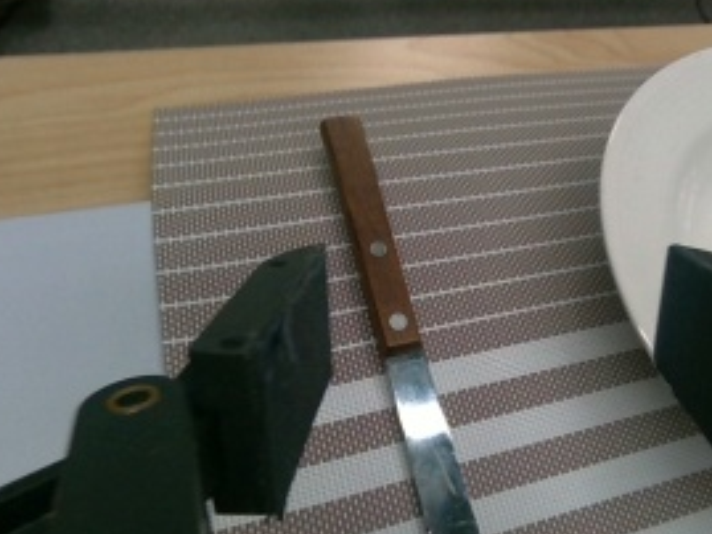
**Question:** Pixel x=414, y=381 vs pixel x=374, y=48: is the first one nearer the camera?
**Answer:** Yes

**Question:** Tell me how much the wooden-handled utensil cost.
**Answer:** I can't tell from the photo how much it cost.

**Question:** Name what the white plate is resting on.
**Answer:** A striped placemat.

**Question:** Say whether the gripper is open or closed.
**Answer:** The gripper is open, with its two dark fingers spread apart.

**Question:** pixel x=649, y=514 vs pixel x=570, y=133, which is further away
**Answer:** Pixel x=570, y=133.

